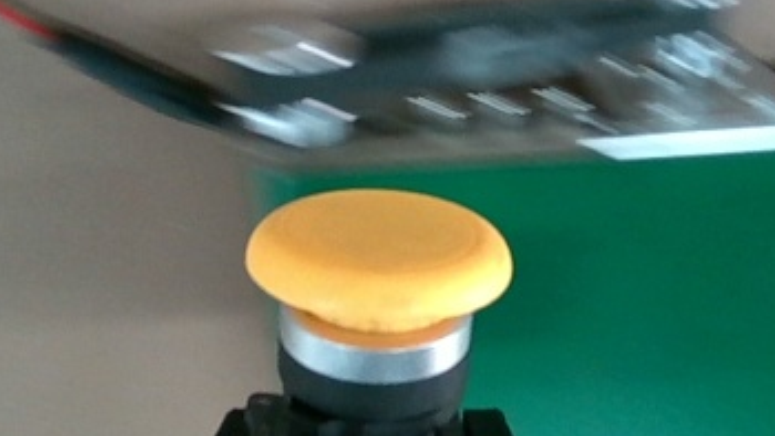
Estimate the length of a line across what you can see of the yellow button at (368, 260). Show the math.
Physical span ≈ 4.0 cm
Endpoints: (246, 251), (511, 271)
Span in pixels = √((511 - 246)² + (271 - 251)²) = 266 px
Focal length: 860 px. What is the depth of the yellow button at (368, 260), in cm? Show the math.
Distance from the camera = focal length × physical span / span in pixels = 860 × 4.0 / 266 = 12.9 cm
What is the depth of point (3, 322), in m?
0.288
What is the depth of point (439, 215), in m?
0.144
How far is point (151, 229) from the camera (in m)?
0.277
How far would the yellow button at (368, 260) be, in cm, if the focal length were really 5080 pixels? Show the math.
Distance from the camera = focal length × physical span / span in pixels = 5080 × 4.0 / 266 = 76.4 cm
